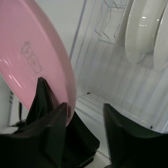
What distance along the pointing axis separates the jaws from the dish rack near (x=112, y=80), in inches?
9.0 inches.
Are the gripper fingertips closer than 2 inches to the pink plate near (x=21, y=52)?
No.
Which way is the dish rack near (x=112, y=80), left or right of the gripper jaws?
Right.
